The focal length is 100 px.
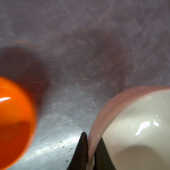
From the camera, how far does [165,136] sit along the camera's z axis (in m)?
0.12

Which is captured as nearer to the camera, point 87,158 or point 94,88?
point 87,158

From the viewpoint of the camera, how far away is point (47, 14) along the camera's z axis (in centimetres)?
17.1

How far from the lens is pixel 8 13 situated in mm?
166

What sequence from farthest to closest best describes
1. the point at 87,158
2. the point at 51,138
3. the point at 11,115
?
1. the point at 51,138
2. the point at 11,115
3. the point at 87,158

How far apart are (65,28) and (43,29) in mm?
38

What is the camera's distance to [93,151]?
6.8cm

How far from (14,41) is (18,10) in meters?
0.05

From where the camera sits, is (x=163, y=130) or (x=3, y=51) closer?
(x=163, y=130)

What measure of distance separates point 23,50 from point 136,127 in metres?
0.21

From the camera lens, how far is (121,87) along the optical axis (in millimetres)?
191

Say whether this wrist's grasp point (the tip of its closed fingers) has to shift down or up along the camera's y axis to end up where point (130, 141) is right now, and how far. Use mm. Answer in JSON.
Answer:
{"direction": "down", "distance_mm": 23}

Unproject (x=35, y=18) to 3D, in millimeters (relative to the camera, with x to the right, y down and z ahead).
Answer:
(-86, -109, 170)

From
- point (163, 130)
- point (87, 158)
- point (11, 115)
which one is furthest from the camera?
point (11, 115)

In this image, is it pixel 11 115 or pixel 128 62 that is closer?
pixel 11 115

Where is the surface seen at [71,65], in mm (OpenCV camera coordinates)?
(-25, -34, 179)

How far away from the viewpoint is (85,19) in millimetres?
178

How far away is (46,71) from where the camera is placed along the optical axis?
0.576ft

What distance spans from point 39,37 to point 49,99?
4.12 inches

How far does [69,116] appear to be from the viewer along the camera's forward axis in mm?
183

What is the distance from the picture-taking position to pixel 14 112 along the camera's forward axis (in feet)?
0.53

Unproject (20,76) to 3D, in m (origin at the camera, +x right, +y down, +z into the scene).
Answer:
(-0.112, -0.013, 0.172)

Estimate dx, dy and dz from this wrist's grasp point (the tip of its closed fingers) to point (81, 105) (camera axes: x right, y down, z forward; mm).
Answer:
(-12, -12, 89)

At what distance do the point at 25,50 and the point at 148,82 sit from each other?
24.6 cm

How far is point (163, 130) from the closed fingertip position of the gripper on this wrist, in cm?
9.7

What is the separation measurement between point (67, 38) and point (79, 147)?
16.4cm

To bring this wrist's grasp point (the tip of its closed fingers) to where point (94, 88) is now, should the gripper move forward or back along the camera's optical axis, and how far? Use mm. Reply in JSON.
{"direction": "forward", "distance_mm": 90}
